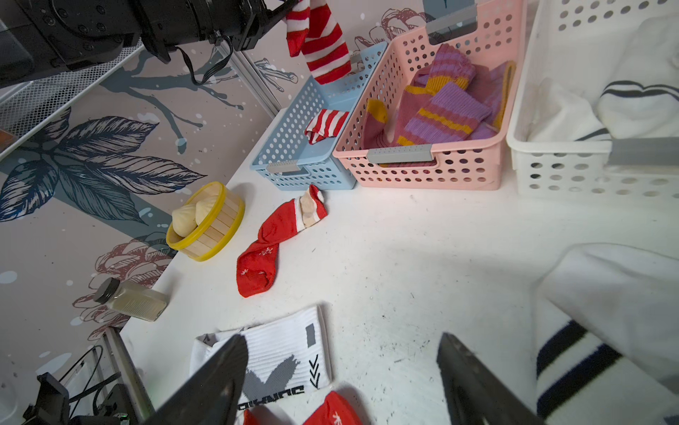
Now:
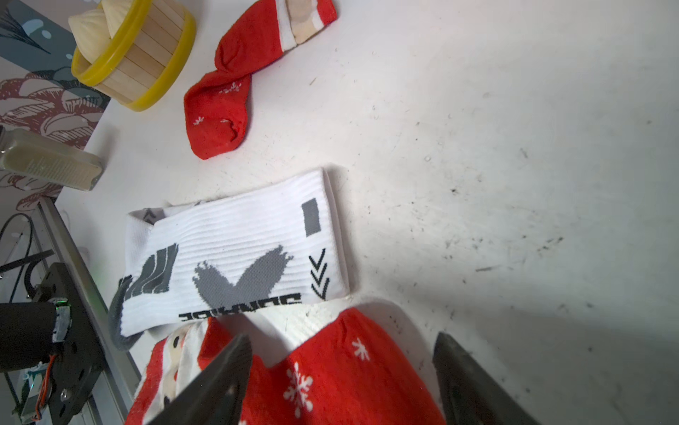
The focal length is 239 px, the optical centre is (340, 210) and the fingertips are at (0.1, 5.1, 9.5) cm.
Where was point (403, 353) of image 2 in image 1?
[360, 418]
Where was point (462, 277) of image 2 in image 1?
[388, 366]
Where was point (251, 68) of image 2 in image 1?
[279, 240]
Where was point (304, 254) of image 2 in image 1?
[306, 359]
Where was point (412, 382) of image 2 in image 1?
out of view
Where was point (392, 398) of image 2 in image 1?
out of view
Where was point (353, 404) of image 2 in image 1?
out of view
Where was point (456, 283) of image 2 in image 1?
[385, 370]
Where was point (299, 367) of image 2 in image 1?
out of view
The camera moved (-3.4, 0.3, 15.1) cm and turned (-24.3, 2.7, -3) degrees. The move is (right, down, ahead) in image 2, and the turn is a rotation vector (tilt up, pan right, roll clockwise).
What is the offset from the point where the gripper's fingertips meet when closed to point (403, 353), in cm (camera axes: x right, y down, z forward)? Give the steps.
In image 1: (360, 418)
Lens distortion: small, but non-square pixels can throw off triangulation
Estimated depth ≈ 12.9 cm
Right of the camera ≈ 3.4 cm
Down from the camera ≈ 7.2 cm
Offset = (right, down, depth) - fingertips = (3.4, 7.2, 12.9) - (0.1, 5.1, 9.5) = (3.3, 2.1, 3.4) cm
Would the fingertips close on that exact spot? no
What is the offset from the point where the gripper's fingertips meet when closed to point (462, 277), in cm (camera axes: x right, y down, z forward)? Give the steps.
In image 1: (388, 366)
Lens distortion: small
With the camera's turn undone = (388, 366) rotated by (24.3, -2.7, 3) degrees = (365, 248)
Shift in x = 365 - 462 = -97 px
Pixels from centre = 365 - 340 = 25 px
Depth = (focal length * move right - pixels from centre * move ahead) / shift = (239 * (-3.4) - 25 * 15.1) / (-97) = (-812.6 - 377.5) / (-97) = -1190.1 / (-97) = 12.3 cm
Right of the camera ≈ 6.3 cm
Down from the camera ≈ 3.2 cm
Offset = (right, down, depth) - fingertips = (6.3, 3.2, 12.3) - (0.1, 5.1, 9.5) = (6.2, -1.9, 2.8) cm
Would the fingertips close on that exact spot? no
